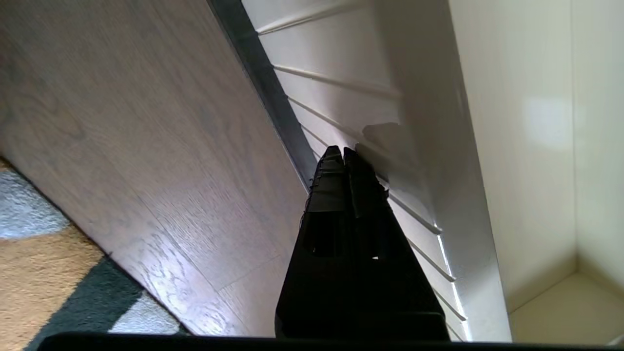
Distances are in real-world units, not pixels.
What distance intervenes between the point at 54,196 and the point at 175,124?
0.622ft

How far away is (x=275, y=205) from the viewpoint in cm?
54.6

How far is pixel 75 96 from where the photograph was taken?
0.398 m

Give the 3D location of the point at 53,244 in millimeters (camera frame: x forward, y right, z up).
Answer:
(443, -370, -98)

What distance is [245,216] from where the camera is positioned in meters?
0.536

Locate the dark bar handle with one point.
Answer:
(263, 83)

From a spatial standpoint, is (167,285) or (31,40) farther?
(167,285)

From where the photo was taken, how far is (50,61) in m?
0.378

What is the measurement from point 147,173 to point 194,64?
17.2 centimetres

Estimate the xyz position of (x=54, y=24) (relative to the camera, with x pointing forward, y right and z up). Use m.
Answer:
(0.366, -0.304, 0.179)

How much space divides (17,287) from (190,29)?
44.2 cm

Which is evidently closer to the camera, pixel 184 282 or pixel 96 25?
pixel 96 25

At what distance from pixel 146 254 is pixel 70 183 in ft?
0.499

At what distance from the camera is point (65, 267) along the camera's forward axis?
45.8 cm

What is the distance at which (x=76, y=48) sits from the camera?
38.1 cm

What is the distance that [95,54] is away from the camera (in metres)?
0.389

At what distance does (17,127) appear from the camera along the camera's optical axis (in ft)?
1.279
